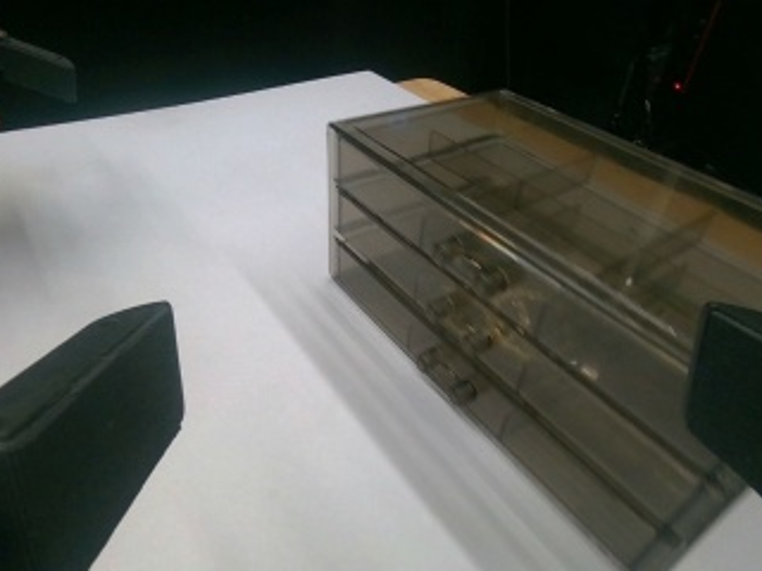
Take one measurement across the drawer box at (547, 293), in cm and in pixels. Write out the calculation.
True span ≈ 16.3 cm
Edges: (450, 399), (670, 162)
Apparent span = √((670 − 450)² + (399 − 162)²) = 323 px
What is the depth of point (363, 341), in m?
0.297
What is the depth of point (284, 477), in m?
0.230
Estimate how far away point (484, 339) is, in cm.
22.6
